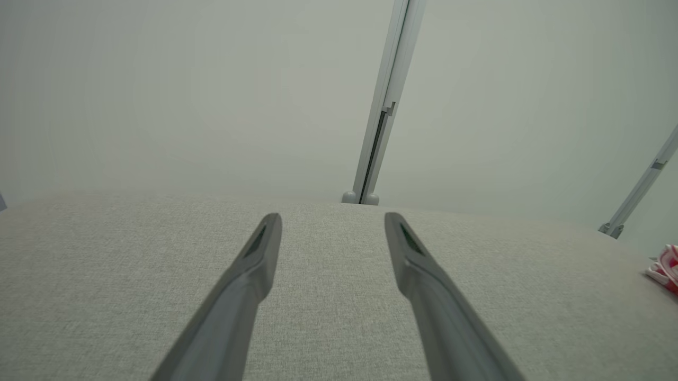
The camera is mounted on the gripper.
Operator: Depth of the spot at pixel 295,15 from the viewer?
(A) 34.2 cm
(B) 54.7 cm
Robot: B
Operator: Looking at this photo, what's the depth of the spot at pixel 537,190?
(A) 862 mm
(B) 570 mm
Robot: A
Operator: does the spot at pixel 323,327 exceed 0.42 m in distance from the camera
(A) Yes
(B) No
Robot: B
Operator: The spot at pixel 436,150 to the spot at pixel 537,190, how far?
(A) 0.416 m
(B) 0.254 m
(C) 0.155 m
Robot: A
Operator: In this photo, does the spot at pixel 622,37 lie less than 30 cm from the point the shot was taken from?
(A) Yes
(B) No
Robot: B
